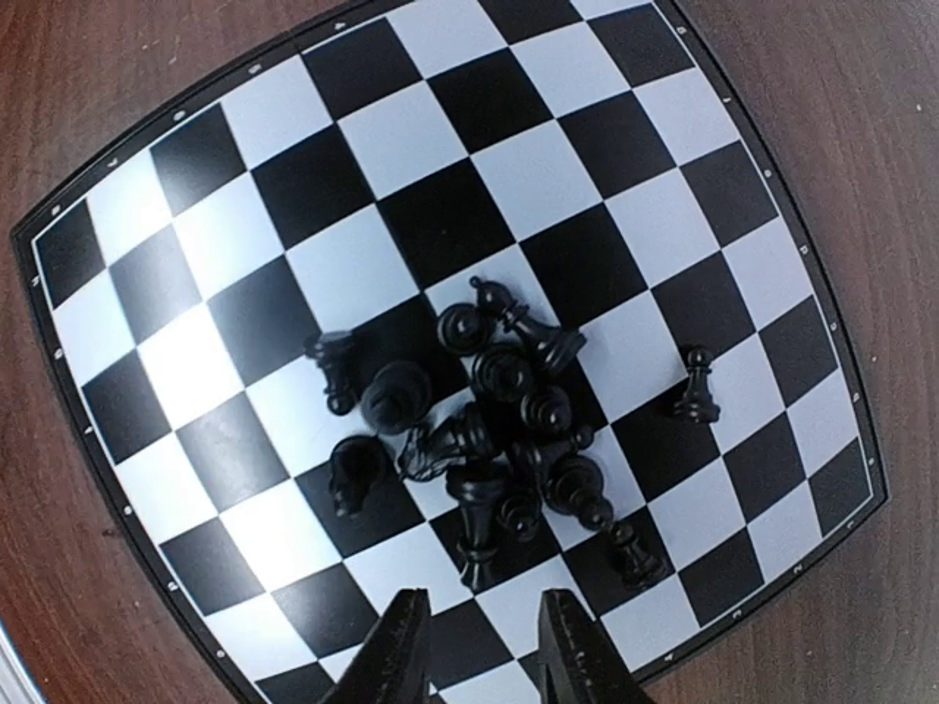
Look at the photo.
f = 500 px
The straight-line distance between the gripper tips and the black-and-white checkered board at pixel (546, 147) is 13.3 cm.
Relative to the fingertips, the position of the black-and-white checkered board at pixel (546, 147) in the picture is higher.
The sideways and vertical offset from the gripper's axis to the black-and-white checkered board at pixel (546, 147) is 2.0 cm to the right and 8.6 cm up.
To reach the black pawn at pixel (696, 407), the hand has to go right.
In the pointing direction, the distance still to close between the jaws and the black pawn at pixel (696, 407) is 5.9 cm.
